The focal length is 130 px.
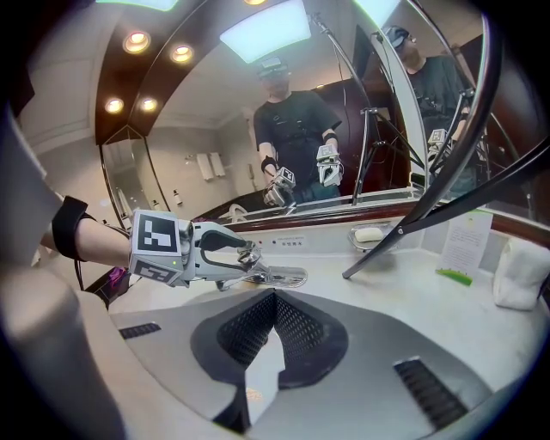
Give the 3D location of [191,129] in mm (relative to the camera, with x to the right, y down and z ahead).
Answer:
(-1183, -1298, 1388)

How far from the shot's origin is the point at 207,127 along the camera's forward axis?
1.60 meters

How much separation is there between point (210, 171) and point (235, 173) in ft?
1.44

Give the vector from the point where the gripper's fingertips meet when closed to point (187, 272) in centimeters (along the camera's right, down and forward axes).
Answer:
(-12.5, 2.2, 5.9)

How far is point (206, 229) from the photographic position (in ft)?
0.76

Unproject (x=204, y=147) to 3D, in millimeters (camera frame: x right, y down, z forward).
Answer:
(-1038, -1082, 1579)

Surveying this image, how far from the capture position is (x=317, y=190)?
84.7cm

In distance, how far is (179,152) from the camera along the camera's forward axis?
4.211ft

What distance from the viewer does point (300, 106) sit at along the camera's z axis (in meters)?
0.65

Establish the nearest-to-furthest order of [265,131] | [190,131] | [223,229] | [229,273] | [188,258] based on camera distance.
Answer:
[188,258] → [229,273] → [223,229] → [265,131] → [190,131]

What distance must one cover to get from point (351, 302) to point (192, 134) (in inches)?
88.74

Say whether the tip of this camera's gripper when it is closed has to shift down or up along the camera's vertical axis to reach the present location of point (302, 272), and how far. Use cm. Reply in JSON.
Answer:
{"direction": "down", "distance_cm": 7.8}

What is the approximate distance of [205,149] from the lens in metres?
1.60

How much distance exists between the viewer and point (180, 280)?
0.519 feet

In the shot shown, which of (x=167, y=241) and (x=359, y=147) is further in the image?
(x=359, y=147)

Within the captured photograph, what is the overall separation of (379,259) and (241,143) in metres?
2.11

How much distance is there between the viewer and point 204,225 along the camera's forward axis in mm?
234

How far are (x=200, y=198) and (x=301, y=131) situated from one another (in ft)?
4.72

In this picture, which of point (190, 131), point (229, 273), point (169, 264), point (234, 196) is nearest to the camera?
point (169, 264)

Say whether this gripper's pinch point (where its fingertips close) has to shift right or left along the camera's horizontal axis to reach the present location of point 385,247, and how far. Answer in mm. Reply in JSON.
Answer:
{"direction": "right", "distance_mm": 151}

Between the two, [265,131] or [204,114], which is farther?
[204,114]

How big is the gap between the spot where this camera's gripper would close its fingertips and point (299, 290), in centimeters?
20.9

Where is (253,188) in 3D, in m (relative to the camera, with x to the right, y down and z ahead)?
(-0.351, -0.535, 2.002)

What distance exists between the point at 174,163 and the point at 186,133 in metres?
0.51

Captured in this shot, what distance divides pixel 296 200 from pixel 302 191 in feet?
0.28

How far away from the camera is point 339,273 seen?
0.28 meters

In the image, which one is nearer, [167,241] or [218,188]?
[167,241]
